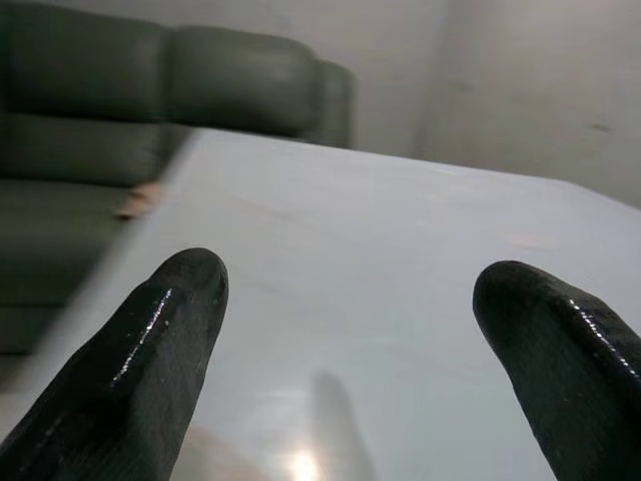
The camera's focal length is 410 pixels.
How far away does pixel [186, 254] sit from the point where this was shot? Tell me briefly.
=> 9.7 centimeters from the camera.
What depth would a depth sensor at the camera report for pixel [374, 255]? Tell me briefly.
=> Estimated at 36.7 centimeters.
Identify the one closer to the camera: pixel [313, 222] or pixel [568, 441]. Answer in a sentence.
=> The closer one is pixel [568, 441].
Quick one: depth of pixel [525, 199]? Answer in a sentence.
=> The camera is 68.6 centimeters from pixel [525, 199].
